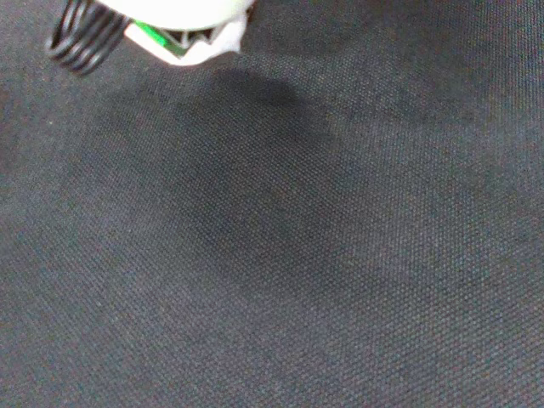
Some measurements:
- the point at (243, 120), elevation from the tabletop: 0.0 centimetres
